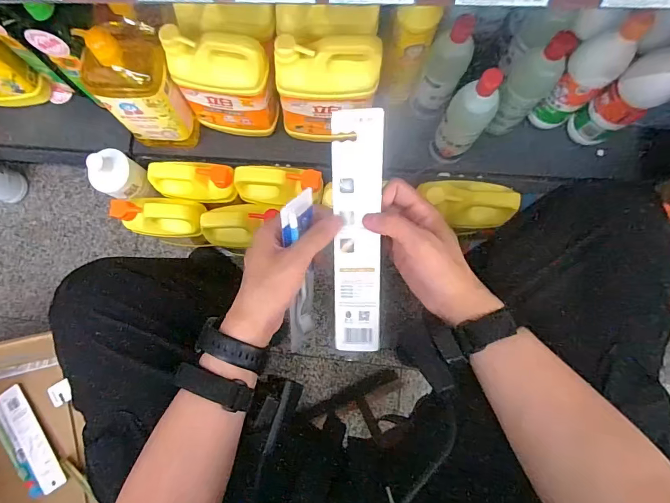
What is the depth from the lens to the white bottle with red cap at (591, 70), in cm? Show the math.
Edge pixels: (529, 120), (654, 13)
Actual size across the view ≈ 24.5 cm
Size in the image = sqrt((654 - 529)^2 + (120 - 13)^2) = 165 px
Focal length ≈ 400 px
Distance = focal length * actual size / size in the image = 400 * 24.5 / 165 = 59.4 cm
